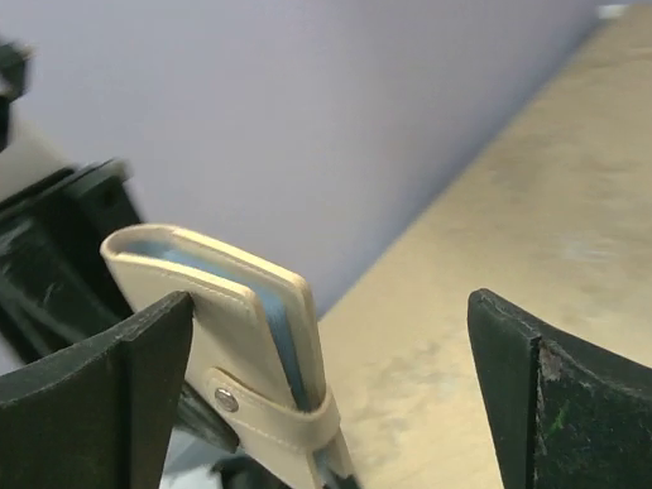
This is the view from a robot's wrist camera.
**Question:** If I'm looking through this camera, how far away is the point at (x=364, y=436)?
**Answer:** around 23.3 inches

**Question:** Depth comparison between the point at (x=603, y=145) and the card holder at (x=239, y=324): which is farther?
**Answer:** the point at (x=603, y=145)

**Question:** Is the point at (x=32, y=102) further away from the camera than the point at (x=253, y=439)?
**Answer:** yep

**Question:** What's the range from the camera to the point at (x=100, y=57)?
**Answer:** around 20.7 inches

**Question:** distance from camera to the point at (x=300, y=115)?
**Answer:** around 25.2 inches

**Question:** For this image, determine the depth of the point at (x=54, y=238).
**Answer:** around 7.9 inches

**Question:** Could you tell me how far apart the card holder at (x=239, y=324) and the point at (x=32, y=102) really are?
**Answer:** around 19.6 inches

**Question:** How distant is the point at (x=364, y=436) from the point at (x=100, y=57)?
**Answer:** around 20.4 inches

